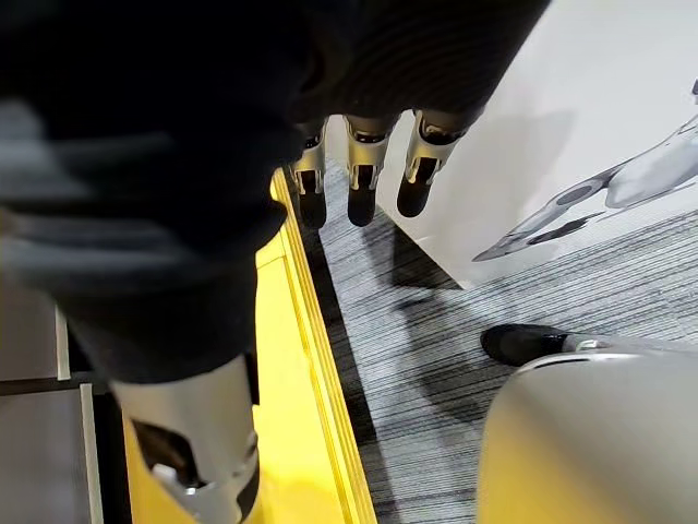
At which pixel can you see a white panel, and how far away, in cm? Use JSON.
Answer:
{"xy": [567, 110], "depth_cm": 15.2}

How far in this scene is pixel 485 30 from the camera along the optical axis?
0.061 m

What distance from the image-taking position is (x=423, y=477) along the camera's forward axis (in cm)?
55.4

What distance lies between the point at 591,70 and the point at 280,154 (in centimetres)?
14.6

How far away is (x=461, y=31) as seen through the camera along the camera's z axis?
6.0cm

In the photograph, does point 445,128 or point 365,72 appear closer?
point 365,72

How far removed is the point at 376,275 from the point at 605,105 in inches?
19.39

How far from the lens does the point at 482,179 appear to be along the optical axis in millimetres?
203

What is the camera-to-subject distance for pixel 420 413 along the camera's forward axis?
1.863 ft

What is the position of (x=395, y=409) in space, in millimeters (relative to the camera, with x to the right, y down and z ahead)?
(101, 242, 591)

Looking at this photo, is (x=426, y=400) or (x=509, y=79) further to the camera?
(x=426, y=400)

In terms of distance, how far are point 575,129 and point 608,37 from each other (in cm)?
6.0

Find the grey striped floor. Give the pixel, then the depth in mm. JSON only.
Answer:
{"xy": [435, 329], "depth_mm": 570}

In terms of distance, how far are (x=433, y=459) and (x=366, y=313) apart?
0.885ft

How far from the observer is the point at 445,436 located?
54.4cm

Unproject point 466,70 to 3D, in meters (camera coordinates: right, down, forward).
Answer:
(0.027, -0.043, 0.069)

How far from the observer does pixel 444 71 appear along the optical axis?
2.68 inches

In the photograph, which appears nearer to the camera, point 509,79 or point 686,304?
point 509,79

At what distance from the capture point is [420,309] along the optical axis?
58.8 cm
